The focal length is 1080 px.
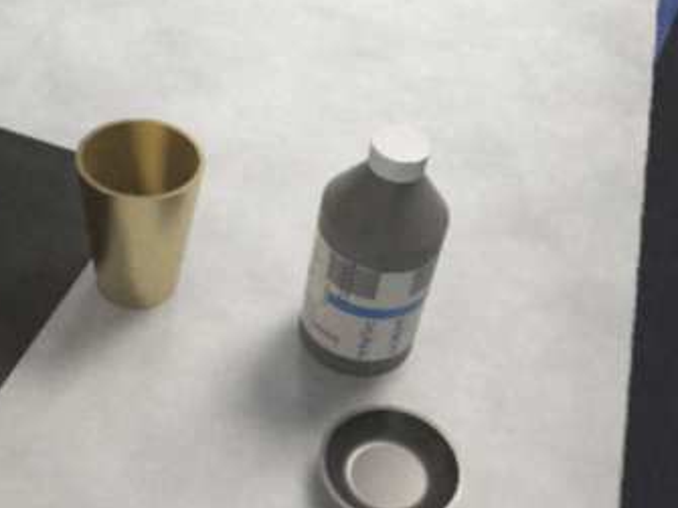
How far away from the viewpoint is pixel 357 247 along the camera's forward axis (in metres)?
0.550

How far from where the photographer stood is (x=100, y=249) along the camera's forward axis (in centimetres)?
59.5

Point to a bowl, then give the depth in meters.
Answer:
(391, 466), 0.569 meters

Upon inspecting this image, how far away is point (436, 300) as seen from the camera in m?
0.669

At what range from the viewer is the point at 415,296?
58.1 cm

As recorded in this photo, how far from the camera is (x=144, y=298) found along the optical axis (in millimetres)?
619

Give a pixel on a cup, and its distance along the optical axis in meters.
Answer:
(138, 225), 0.569 meters

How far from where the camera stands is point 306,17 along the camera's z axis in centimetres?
88.1
